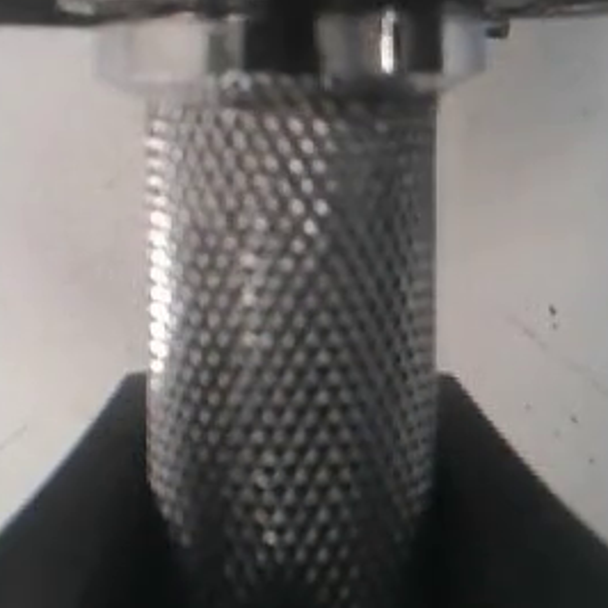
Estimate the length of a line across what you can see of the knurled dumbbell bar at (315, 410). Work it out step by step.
True size ≈ 2.3 cm
Opposite edges: (147, 410), (435, 410)
Size in pixels = 435 - 147 = 288 px
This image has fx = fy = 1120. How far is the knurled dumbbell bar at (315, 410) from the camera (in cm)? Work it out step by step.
Depth = focal length × true size / size in pixels = 1120 × 2.3 / 288 = 8.9 cm
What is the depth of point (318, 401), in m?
0.084
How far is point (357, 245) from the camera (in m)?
0.084
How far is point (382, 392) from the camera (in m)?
0.086
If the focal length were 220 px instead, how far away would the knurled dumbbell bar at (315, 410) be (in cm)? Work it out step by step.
Depth = focal length × true size / size in pixels = 220 × 2.3 / 288 = 1.8 cm
